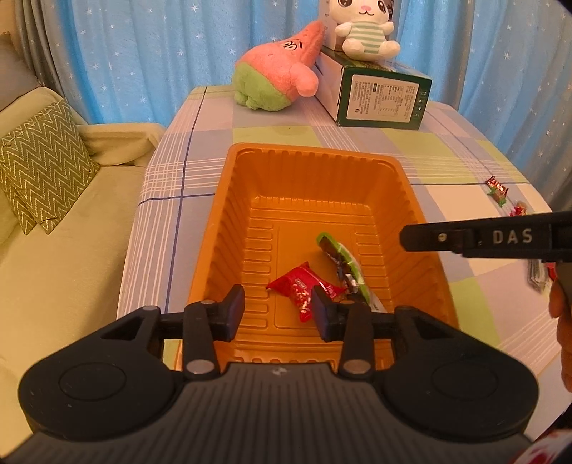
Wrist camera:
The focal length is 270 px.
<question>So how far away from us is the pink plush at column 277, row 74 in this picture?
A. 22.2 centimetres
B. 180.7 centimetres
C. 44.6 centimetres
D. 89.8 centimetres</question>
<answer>C.</answer>
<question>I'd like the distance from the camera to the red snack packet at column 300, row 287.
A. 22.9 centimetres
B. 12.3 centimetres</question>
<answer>A.</answer>
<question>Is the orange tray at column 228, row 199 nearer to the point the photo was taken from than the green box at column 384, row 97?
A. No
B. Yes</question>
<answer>B.</answer>
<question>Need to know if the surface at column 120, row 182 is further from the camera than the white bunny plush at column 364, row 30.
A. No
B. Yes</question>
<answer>B.</answer>
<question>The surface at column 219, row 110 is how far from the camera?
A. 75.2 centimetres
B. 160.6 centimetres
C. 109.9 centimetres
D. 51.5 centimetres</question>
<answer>D.</answer>
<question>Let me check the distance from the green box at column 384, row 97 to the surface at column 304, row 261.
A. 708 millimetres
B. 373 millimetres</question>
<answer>B.</answer>
